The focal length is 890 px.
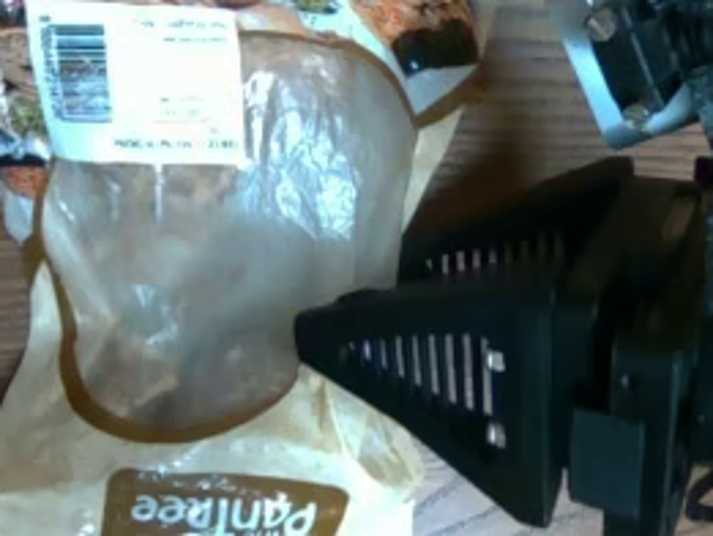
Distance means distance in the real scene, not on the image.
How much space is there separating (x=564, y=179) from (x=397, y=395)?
0.08 metres

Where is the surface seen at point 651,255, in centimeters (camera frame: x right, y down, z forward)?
(6.6, -0.3, 19.5)

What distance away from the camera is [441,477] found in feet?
1.04

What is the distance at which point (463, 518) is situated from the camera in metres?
0.32

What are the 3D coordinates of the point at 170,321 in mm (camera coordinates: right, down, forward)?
(-51, 15, 250)

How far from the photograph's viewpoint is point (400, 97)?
0.811ft

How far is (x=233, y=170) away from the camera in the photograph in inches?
9.03

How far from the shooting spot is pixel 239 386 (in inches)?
10.01

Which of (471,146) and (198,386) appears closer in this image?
(198,386)

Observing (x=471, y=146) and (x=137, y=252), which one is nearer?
(x=137, y=252)

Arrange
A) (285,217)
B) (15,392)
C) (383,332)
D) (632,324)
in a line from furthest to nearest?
(15,392) → (285,217) → (383,332) → (632,324)

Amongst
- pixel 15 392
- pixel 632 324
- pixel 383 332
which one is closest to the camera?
pixel 632 324

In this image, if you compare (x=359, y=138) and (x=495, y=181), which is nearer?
(x=359, y=138)

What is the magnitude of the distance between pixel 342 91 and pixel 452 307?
0.234ft

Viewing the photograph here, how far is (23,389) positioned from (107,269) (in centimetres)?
6.4

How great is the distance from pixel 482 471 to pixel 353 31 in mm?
118

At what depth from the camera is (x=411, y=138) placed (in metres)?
0.26

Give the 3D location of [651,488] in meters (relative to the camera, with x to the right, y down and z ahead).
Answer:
(0.060, 0.045, 0.176)

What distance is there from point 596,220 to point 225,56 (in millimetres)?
102

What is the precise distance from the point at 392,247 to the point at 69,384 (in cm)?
10.2

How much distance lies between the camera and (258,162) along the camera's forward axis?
230 mm

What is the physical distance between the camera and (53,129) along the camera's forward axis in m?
0.23

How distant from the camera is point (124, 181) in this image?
23.1cm
